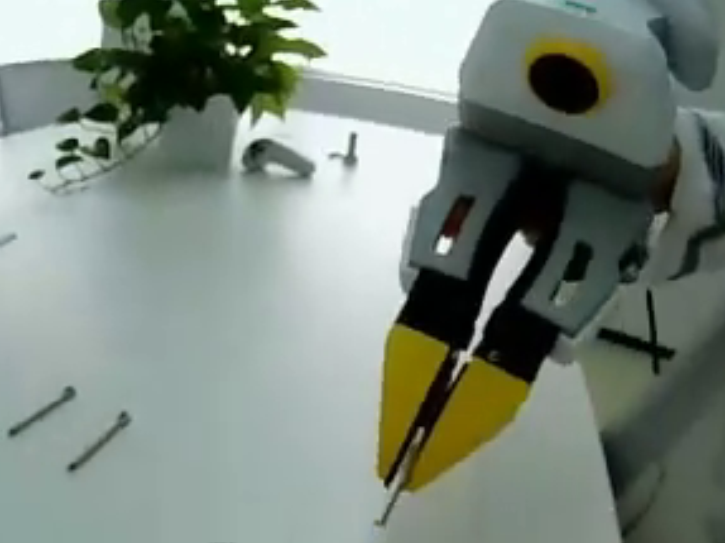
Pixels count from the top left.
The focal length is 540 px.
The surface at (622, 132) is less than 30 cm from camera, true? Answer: Yes
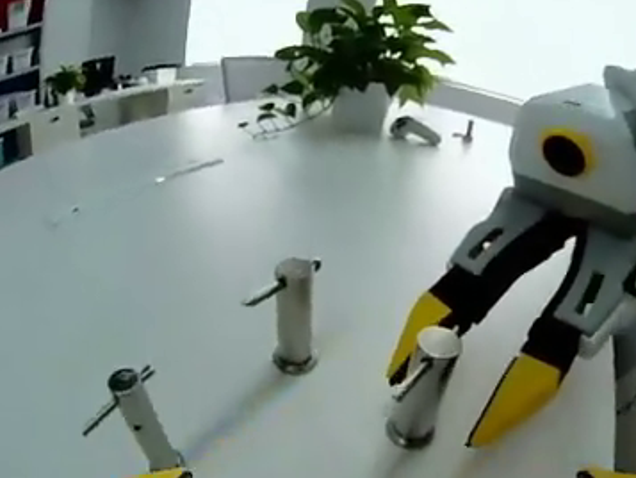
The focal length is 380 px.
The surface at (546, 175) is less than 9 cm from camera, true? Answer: No
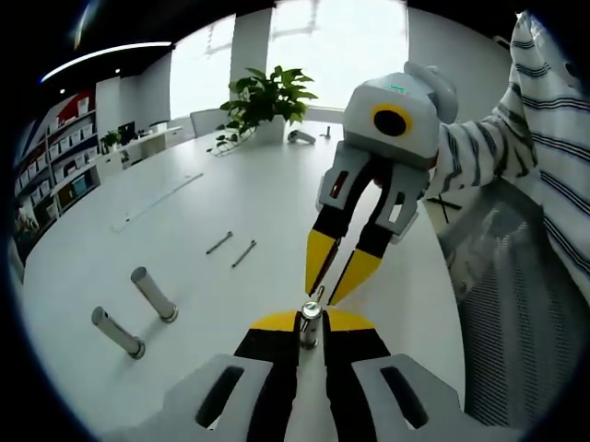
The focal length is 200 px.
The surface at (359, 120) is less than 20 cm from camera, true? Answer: Yes
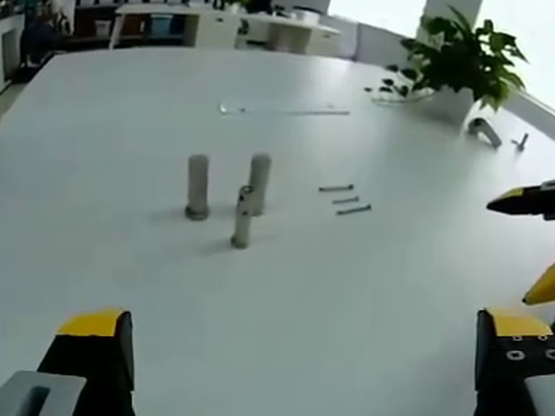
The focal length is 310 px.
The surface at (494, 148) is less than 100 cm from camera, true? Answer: Yes
